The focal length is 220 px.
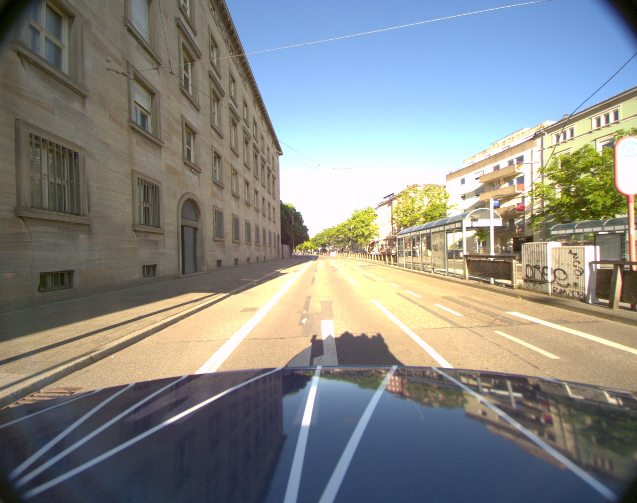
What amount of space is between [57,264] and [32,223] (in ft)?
4.09

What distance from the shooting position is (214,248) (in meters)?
15.6

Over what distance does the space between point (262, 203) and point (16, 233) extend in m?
23.9

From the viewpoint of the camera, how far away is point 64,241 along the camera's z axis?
651 centimetres

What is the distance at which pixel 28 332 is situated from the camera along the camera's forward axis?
448 centimetres

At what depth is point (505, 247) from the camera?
33.9 metres

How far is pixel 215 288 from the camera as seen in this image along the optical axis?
9974 mm

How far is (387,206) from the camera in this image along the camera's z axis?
64928mm

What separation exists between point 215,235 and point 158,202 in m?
5.59

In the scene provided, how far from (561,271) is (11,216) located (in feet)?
44.8

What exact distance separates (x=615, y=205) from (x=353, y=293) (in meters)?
28.2

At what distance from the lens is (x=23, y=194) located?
560 cm

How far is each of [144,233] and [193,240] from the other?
459 cm

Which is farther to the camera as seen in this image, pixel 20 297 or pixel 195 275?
pixel 195 275

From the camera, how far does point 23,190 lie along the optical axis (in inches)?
220

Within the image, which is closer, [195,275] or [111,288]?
[111,288]

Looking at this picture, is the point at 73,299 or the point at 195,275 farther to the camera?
the point at 195,275

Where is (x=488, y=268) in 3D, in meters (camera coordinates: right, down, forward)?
(6.16, 0.54, 8.15)

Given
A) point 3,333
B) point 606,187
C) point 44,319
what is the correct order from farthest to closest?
point 606,187 > point 44,319 > point 3,333

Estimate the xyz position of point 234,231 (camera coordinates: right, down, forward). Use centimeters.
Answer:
(-733, -194, 1916)

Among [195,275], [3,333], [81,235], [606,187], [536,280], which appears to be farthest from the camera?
[606,187]

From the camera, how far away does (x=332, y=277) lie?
44.5ft

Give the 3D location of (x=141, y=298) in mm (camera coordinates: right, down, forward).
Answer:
(-6181, 1522, 7747)
